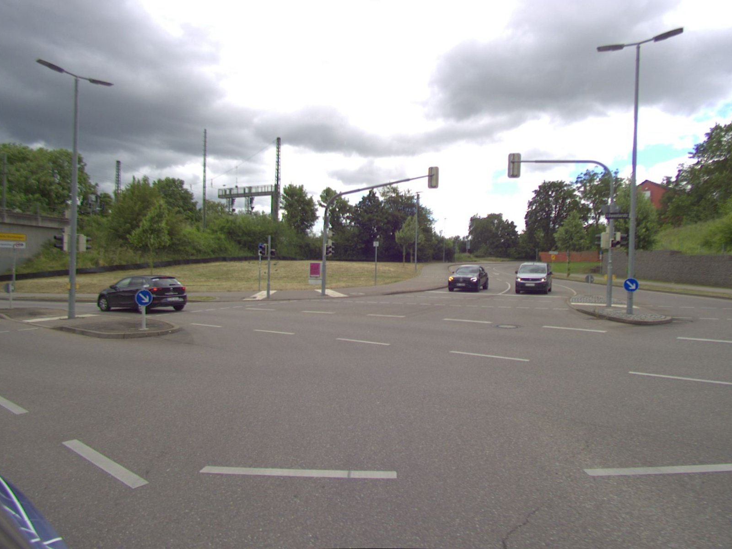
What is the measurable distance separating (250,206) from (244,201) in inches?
45.1

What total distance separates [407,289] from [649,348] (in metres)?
20.8

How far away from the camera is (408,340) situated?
10.2 m

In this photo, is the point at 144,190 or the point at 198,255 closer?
the point at 144,190

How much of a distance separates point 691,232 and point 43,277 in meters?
57.3

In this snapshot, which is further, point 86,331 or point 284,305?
point 284,305

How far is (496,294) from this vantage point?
26.8 m

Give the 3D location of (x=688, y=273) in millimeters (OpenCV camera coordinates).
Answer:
(26412, -96, 36736)

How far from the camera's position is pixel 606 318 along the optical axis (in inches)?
518

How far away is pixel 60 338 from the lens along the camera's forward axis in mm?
12010

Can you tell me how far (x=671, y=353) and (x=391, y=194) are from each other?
2782 inches

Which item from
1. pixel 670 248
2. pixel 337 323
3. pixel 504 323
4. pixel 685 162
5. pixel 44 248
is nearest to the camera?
pixel 504 323

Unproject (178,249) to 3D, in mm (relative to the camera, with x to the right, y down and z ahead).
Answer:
(-18232, -2359, 44986)

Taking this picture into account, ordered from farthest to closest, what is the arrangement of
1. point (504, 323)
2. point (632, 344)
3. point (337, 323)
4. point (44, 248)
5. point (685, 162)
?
1. point (685, 162)
2. point (44, 248)
3. point (337, 323)
4. point (504, 323)
5. point (632, 344)

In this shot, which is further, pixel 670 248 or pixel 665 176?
pixel 665 176

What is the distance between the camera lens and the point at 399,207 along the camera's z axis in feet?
250

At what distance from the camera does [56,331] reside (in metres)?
13.4

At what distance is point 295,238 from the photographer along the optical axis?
64.1 metres

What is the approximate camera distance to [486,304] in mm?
19811

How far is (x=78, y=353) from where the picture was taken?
9611 millimetres

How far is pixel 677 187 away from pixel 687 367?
70.7m

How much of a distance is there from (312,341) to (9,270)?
37.5 metres

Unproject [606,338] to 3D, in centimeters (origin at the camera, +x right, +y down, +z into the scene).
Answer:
(513, 133, 960)
